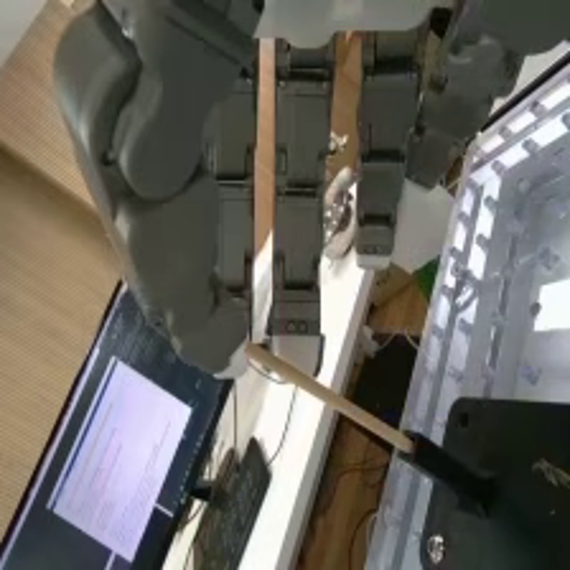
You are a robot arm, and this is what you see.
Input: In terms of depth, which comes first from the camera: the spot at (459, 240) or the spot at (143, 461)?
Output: spot at (459, 240)
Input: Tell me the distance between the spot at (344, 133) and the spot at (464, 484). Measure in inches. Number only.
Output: 126
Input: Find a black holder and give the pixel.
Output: (446, 472)
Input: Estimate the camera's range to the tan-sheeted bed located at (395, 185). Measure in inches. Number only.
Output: not found
